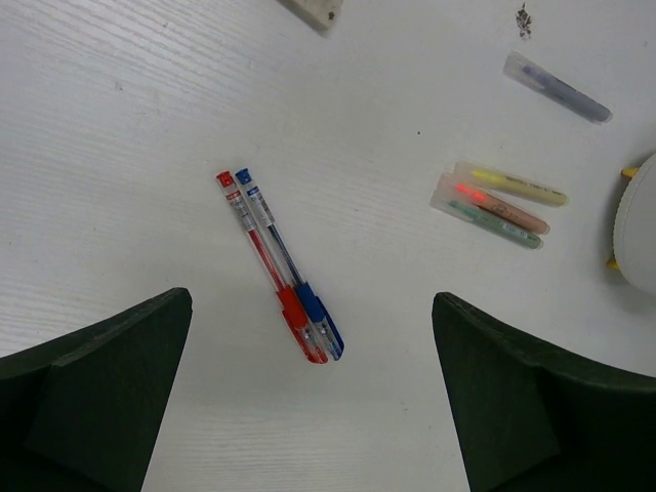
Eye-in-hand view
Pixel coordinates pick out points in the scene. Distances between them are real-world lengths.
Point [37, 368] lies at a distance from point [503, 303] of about 35cm.
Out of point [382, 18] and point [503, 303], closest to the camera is point [382, 18].
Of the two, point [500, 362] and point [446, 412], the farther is point [446, 412].
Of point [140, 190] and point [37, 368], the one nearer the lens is point [37, 368].
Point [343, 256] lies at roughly 28cm from the camera.
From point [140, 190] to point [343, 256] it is 13cm.
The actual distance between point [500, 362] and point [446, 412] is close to 29cm.
